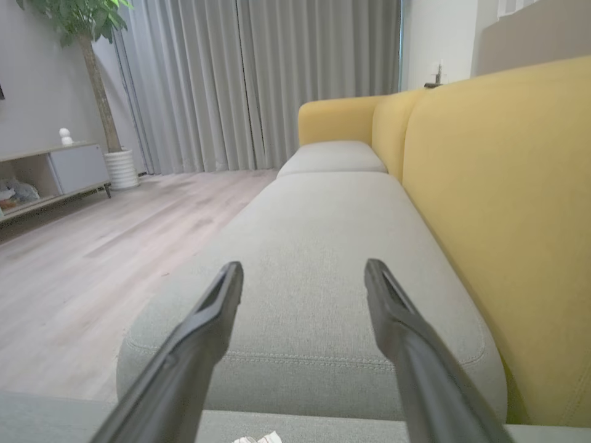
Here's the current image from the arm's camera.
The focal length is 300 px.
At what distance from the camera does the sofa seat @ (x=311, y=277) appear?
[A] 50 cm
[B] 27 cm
[A] 50 cm
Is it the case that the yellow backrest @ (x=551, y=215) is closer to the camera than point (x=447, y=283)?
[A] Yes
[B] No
[A] Yes
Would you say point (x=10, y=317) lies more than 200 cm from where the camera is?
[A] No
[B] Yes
[A] No
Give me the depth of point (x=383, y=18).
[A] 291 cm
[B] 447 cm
[A] 291 cm
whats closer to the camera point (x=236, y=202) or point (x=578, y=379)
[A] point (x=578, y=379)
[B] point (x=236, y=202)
[A] point (x=578, y=379)
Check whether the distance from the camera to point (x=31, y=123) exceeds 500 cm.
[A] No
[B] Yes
[A] No
